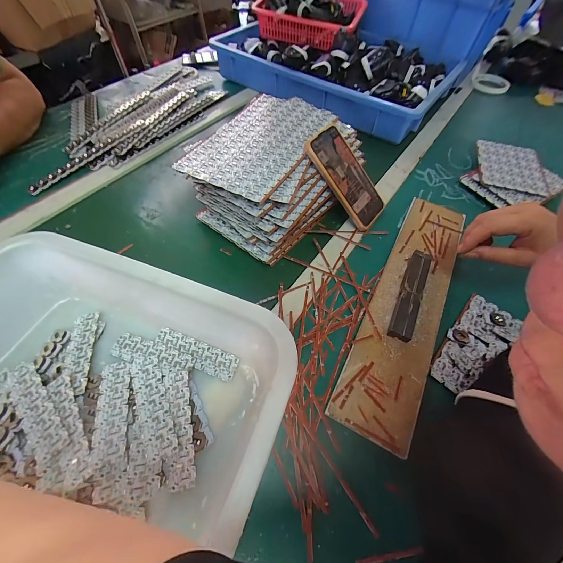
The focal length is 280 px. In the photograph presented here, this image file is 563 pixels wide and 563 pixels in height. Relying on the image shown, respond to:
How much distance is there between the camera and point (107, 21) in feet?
4.687

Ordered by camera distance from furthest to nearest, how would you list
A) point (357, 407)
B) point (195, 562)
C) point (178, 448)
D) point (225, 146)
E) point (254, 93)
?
point (254, 93), point (225, 146), point (357, 407), point (178, 448), point (195, 562)

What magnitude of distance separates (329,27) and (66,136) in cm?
63.6

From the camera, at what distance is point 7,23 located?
45.96 inches

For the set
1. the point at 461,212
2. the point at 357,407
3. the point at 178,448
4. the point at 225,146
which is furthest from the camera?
the point at 461,212

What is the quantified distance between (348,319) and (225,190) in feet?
0.798

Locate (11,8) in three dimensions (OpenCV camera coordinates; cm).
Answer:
(-110.7, -112.0, 113.3)

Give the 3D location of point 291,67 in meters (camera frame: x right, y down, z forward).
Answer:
(0.024, -0.491, 0.635)

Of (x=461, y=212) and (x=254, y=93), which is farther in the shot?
(x=254, y=93)

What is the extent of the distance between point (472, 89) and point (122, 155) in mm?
945

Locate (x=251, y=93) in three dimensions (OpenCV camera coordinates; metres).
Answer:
(-0.076, -0.483, 0.708)

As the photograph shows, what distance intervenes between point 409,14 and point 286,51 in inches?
14.81

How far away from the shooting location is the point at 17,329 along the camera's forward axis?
34.3 centimetres

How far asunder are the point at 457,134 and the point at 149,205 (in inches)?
27.78

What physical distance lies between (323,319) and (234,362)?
0.125 meters

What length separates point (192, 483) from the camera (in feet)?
0.839

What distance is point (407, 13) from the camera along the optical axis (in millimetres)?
714

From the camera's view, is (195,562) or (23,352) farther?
(23,352)

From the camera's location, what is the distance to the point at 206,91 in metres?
0.737

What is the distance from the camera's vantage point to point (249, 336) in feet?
0.932

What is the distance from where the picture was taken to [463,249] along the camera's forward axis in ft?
1.145

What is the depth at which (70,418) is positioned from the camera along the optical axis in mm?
276

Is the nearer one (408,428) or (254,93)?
(408,428)
